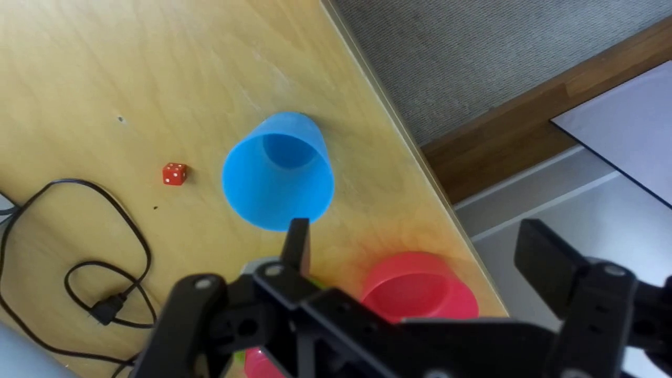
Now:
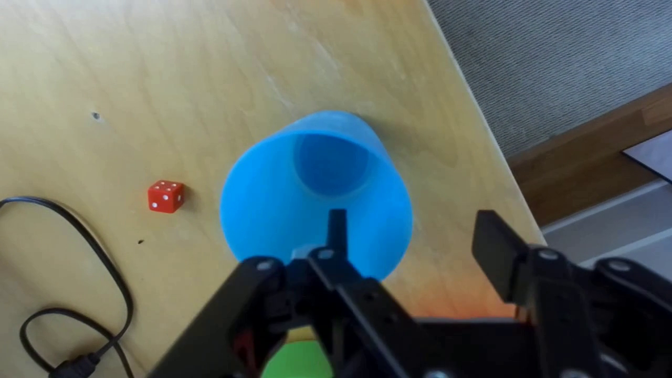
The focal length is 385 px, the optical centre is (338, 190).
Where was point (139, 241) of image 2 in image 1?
[154, 207]
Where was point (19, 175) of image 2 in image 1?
[62, 163]
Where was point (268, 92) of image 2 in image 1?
[243, 100]
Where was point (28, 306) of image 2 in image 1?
[68, 261]
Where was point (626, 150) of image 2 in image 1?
[552, 119]
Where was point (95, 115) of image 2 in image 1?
[120, 119]
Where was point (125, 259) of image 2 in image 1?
[143, 221]
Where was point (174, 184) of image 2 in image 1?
[180, 165]
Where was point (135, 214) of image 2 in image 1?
[151, 188]
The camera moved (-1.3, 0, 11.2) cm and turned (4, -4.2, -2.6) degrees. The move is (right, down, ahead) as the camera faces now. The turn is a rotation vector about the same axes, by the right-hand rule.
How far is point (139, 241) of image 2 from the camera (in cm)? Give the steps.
In image 1: (154, 207)
Lens distortion: small
Without the rotation = (154, 207) rotated by (-4, 4.2, 2.6) degrees = (186, 226)
Disparity in x = 186 - 139 = 47 px
Pixels from centre = 186 - 338 = -152 px
Depth = (focal length * move right - pixels from centre * move ahead) / disparity = (385 * (-1.3) - (-152) * 11.2) / 47 = (-500.5 - (-1702.4)) / 47 = 1201.9 / 47 = 25.6 cm
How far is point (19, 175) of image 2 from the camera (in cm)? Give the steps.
In image 1: (62, 163)
Lens distortion: small
Without the rotation = (62, 163) rotated by (-4, 4.2, 2.6) degrees = (104, 179)
Disparity in x = 104 - 19 = 85 px
Pixels from centre = 104 - 338 = -234 px
Depth = (focal length * move right - pixels from centre * move ahead) / disparity = (385 * (-1.3) - (-234) * 11.2) / 85 = (-500.5 - (-2620.8)) / 85 = 2120.3 / 85 = 24.9 cm
